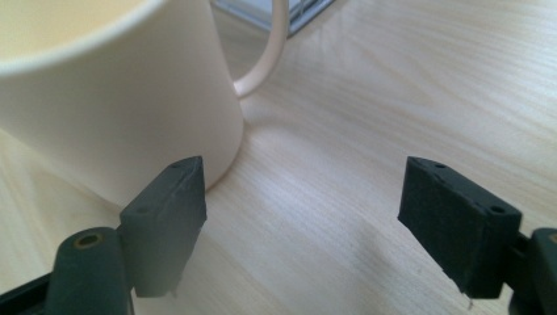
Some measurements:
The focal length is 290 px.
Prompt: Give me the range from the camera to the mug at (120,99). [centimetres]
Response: ~8.0 centimetres

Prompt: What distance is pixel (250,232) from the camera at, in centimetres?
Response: ~13.3 centimetres

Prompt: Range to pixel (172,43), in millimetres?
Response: ~82 millimetres

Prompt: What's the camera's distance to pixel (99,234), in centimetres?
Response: ~6.2 centimetres

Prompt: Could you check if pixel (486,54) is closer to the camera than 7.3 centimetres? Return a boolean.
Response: False

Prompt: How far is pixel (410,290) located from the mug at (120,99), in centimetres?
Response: ~12.8 centimetres

